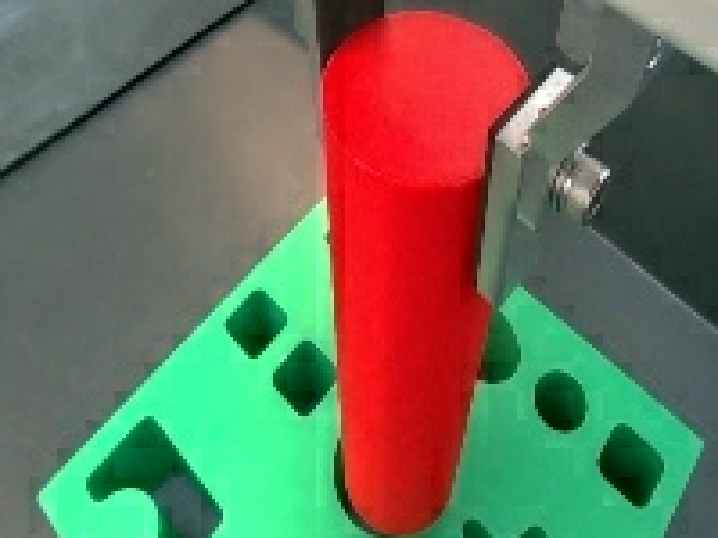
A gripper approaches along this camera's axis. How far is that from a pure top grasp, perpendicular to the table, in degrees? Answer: 39
